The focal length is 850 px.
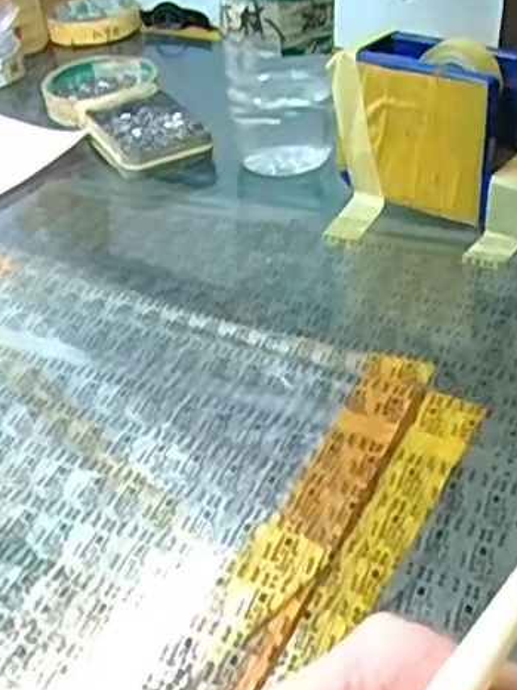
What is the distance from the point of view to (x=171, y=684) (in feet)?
0.829

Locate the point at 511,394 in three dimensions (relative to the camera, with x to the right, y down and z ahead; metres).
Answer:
(0.099, 0.019, 0.336)

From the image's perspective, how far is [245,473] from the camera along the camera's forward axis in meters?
0.313

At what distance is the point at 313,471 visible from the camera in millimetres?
310

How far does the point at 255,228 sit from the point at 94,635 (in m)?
0.249

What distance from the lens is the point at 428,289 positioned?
1.310 ft

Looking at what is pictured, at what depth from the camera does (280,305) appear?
0.394m

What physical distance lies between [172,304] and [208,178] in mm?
172

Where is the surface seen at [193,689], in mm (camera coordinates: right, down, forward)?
(-19, 98, 251)

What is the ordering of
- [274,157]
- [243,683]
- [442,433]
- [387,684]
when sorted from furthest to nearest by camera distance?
1. [274,157]
2. [442,433]
3. [243,683]
4. [387,684]

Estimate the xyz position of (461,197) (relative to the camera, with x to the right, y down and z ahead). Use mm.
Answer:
(107, -78, 441)

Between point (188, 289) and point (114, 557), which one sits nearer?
point (114, 557)

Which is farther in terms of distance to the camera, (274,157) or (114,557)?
(274,157)

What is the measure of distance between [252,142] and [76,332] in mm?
198

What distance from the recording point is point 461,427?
325 mm

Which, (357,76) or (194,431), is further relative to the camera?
(357,76)

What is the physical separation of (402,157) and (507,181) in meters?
0.059

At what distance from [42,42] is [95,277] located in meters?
0.420

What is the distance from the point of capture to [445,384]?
344 millimetres

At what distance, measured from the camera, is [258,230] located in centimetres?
45.6

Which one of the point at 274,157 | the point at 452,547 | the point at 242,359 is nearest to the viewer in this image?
the point at 452,547

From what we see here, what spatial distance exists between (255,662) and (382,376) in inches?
5.14

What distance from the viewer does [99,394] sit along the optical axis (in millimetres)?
351
